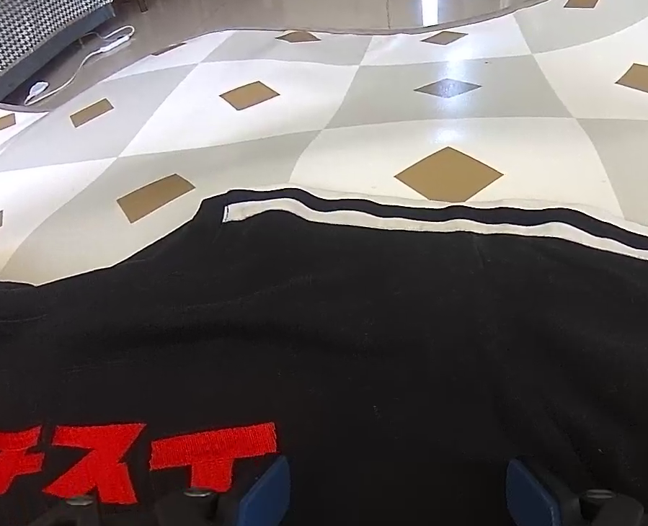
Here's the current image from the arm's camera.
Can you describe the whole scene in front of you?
A black garment with red lettering and a white stripe is spread out on a covering patterned with white and grey checks and brown diamonds. Two dark gripper tips with blue parts reach in at the bottom edge. A white cable with a power strip lies in the background at the upper left.
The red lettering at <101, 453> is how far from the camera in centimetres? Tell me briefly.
15.6 centimeters from the camera.
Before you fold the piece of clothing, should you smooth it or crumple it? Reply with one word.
Smooth
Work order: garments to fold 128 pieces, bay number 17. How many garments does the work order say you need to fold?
The work order says 128 pieces need to be folded.
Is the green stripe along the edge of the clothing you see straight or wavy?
The stripe is white rather than green, and it looks slightly wavy.
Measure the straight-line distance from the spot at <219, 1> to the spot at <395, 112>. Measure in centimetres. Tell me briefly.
193.4 centimeters or so.
